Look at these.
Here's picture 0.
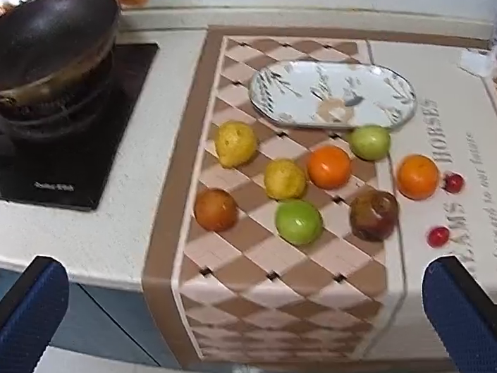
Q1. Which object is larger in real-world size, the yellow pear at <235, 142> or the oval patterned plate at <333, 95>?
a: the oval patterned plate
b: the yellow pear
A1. a

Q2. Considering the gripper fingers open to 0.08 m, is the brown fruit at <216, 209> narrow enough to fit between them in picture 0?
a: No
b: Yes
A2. b

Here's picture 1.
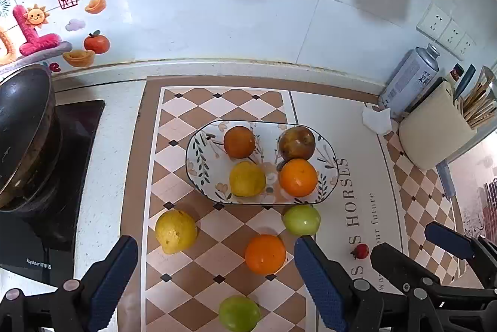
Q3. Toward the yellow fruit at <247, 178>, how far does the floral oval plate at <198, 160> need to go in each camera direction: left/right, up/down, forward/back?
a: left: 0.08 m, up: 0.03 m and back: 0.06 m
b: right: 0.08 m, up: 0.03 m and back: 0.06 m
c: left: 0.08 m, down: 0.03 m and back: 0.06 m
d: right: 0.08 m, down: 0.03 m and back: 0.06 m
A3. d

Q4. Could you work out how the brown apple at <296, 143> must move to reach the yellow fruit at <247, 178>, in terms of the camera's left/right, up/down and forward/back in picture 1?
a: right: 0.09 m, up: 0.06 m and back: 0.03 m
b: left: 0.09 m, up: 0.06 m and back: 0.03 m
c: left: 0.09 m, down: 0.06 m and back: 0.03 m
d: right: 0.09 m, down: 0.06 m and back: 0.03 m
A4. c

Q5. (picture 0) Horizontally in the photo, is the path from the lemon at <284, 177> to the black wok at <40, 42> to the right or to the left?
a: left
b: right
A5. a

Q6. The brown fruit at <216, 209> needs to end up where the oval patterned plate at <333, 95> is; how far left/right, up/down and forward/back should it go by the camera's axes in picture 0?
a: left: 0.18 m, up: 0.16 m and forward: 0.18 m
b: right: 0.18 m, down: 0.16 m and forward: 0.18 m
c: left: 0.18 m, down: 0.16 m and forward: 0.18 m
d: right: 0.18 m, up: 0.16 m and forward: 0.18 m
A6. d

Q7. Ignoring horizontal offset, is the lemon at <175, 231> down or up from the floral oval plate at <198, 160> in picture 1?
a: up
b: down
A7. b

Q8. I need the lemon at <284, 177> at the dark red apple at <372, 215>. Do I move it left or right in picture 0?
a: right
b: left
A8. a

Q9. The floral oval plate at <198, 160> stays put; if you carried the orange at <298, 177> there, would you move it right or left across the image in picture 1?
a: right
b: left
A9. b

